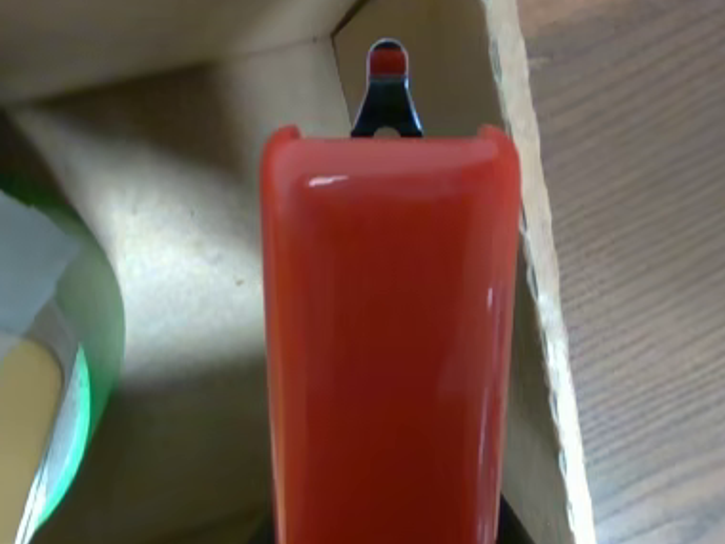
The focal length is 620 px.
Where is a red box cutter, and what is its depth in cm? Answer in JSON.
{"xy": [390, 210], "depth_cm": 5.3}
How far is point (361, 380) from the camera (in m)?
0.056
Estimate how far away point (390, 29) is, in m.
0.118
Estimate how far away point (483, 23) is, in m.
0.079
